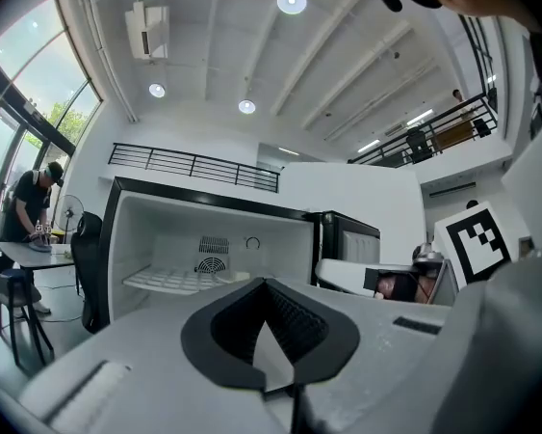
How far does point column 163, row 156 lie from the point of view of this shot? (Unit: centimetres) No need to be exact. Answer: 342 cm
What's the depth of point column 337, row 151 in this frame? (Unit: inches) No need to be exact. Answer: 240 in
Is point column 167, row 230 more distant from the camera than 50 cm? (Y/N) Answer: N
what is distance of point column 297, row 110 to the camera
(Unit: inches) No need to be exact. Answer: 181 in
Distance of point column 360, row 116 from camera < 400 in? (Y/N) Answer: Y
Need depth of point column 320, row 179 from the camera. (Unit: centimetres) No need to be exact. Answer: 295 cm
